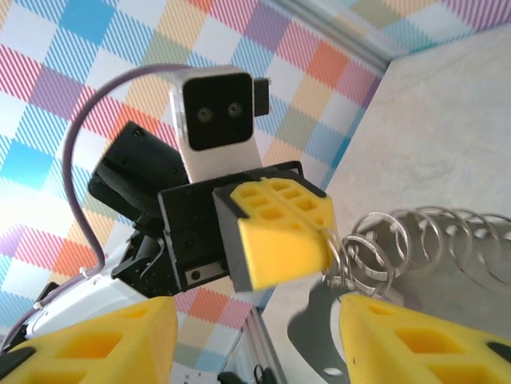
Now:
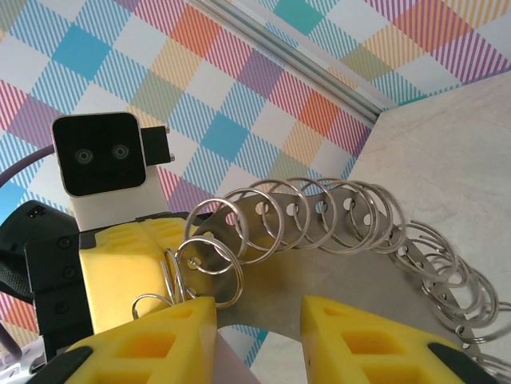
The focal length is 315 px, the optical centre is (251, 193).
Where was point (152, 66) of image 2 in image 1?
[157, 25]
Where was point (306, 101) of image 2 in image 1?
[315, 52]
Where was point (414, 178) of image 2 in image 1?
[418, 133]
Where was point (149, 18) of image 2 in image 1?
out of view
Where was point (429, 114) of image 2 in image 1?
[439, 65]
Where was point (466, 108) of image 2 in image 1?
[475, 60]
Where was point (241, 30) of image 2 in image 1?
out of view
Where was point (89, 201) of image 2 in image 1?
moved
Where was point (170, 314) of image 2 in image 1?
on the gripper
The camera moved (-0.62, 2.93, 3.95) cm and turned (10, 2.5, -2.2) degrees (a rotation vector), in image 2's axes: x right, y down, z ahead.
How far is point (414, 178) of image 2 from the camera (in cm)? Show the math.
Same point in image 1: (418, 133)
Lens distortion: small
Corrected for the turn = (418, 133) rotated by (-10, -2.5, 2.2) degrees = (399, 195)
Shift in y = 195 - 178 = 17 px
Pixels from centre = 195 - 193 = 2 px
Depth = (focal length * move down - pixels from centre * move ahead) / shift = (315 * 2.93 - 2 * 3.95) / 17 = (922.95 - 7.9) / 17 = 915.05 / 17 = 53.8 cm
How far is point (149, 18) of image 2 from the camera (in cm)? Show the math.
Same point in image 1: out of view, so can't triangulate
Depth: about 68.6 cm
